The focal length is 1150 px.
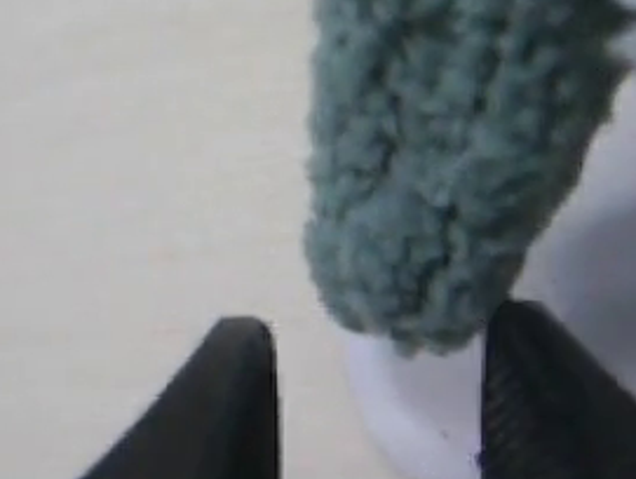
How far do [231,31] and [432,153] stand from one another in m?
0.130

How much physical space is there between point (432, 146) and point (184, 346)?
108mm

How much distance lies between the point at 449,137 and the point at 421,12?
1.2 centimetres

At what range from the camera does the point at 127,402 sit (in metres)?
0.203

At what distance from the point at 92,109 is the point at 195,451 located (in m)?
0.161

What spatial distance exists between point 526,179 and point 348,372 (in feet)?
0.278

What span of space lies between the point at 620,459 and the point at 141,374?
0.424 feet

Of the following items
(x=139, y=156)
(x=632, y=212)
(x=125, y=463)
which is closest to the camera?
(x=125, y=463)

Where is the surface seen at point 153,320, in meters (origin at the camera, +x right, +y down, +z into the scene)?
(-0.029, 0.014, 0.207)

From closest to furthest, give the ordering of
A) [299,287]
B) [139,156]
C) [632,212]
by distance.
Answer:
[632,212], [299,287], [139,156]

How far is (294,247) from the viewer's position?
19.5 centimetres

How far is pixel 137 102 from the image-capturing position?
0.232 m

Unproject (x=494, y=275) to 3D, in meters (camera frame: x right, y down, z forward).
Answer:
(0.017, 0.003, 0.111)

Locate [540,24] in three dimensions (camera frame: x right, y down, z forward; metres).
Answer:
(0.018, -0.017, 0.090)

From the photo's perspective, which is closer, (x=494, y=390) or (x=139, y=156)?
(x=494, y=390)

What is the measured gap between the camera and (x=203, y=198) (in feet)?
0.697

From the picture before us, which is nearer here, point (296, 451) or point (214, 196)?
point (296, 451)

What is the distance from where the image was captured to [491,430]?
112 mm

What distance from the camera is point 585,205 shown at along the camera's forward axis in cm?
17.0

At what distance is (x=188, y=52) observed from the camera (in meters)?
0.229

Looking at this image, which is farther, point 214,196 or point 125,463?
point 214,196

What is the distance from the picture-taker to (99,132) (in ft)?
0.771

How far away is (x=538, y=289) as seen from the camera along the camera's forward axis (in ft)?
0.554
